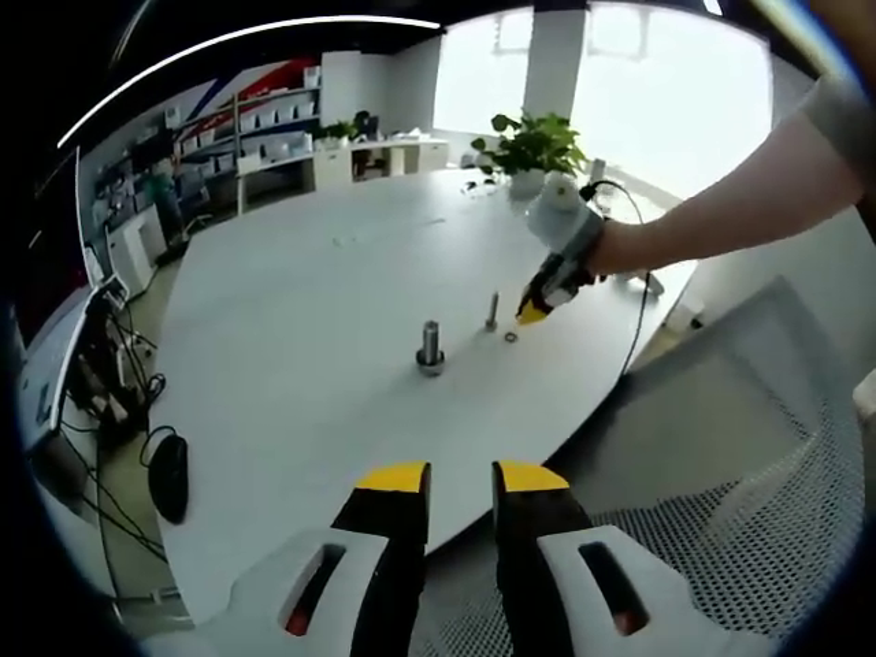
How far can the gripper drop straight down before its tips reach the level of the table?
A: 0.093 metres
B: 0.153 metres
B
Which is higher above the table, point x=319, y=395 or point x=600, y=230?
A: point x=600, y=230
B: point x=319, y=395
A
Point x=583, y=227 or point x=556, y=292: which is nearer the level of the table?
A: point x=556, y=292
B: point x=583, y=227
A
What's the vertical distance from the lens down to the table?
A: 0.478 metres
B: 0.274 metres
B
